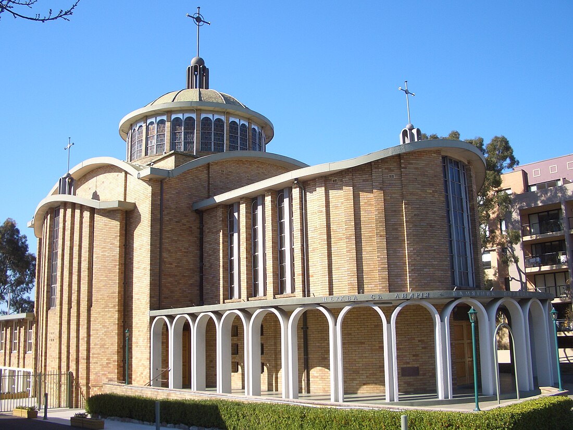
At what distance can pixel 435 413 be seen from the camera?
41.9 feet

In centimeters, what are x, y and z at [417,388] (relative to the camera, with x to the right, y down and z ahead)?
(409, 540, 1817)

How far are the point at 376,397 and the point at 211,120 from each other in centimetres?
1701

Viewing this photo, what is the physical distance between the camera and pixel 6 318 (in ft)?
111

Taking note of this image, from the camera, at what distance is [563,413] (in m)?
14.1

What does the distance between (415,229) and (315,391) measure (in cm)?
626

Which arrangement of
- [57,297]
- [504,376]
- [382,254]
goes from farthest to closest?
[57,297] → [504,376] → [382,254]

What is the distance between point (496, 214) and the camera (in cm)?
3972

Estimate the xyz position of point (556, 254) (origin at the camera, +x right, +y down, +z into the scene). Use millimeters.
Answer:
(17450, 2524, 37625)

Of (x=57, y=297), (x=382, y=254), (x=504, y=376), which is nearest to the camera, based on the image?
(x=382, y=254)

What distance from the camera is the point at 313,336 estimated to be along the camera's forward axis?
19.7 metres

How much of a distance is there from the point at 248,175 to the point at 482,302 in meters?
12.5

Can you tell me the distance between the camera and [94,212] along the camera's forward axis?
2562 centimetres

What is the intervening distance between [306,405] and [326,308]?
2855mm

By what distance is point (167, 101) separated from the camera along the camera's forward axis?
30.0 meters

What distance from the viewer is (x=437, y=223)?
19.0m

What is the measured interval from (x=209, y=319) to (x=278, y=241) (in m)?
4.44

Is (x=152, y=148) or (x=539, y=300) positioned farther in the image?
(x=152, y=148)

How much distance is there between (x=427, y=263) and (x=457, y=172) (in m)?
3.98

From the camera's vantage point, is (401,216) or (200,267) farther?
(200,267)

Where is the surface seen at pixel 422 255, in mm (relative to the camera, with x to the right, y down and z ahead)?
(4304, 1289, 18469)

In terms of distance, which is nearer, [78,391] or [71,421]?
[71,421]

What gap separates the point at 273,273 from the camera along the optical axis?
2116 cm
